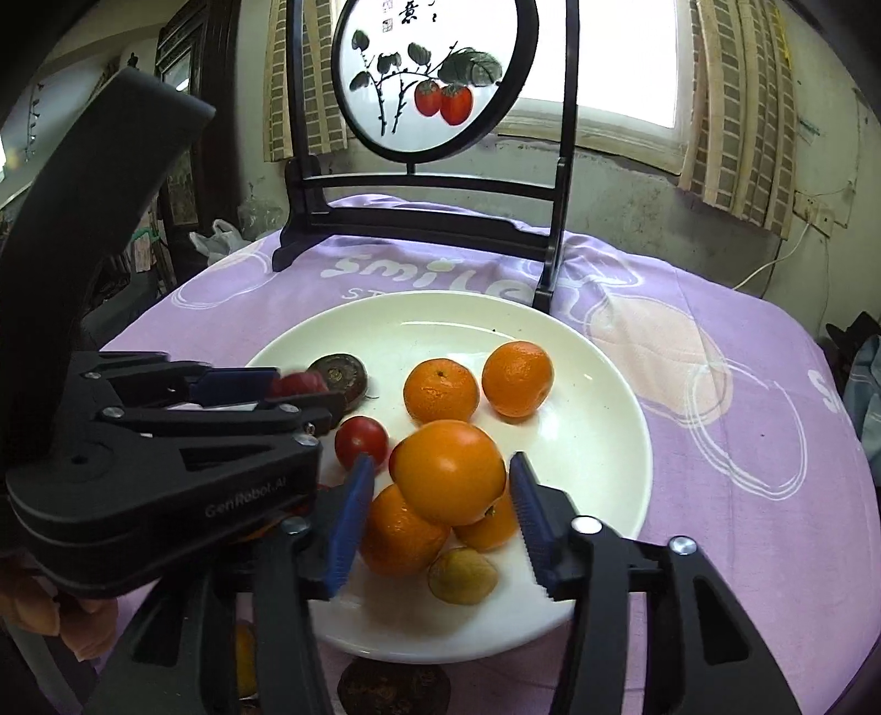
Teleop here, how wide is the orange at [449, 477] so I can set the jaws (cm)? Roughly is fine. ~4 centimeters
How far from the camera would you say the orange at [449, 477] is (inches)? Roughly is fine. ~4 inches
